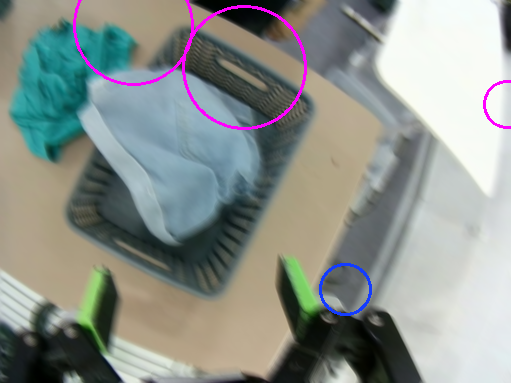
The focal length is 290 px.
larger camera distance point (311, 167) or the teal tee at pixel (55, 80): Point (311, 167).
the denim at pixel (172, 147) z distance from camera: 30.8 centimetres.
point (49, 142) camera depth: 35.6 centimetres.
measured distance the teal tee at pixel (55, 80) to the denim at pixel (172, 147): 24.5 centimetres.
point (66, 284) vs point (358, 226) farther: Point (358, 226).
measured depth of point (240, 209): 44.6 centimetres.
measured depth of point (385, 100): 153.9 centimetres.
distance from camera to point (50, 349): 7.5 centimetres.
